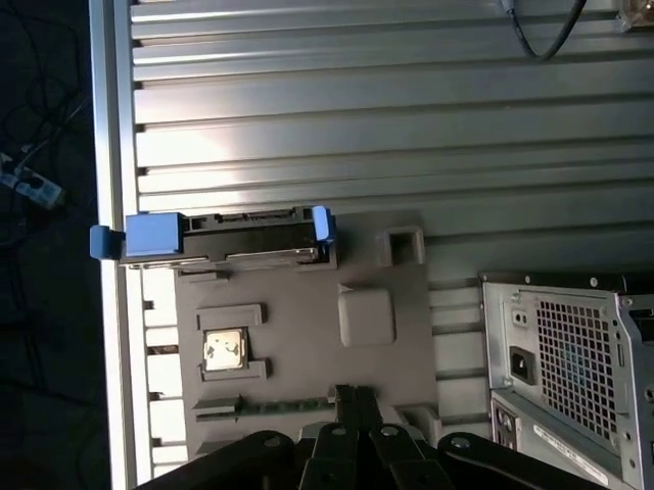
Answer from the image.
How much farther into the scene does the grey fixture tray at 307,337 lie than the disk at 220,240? 14.5 cm
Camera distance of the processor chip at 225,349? 33.6 cm
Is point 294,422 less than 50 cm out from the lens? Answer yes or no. yes
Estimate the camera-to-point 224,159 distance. 36.1 cm
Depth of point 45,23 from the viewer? 118.8 cm
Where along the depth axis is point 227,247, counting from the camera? 20.2 cm
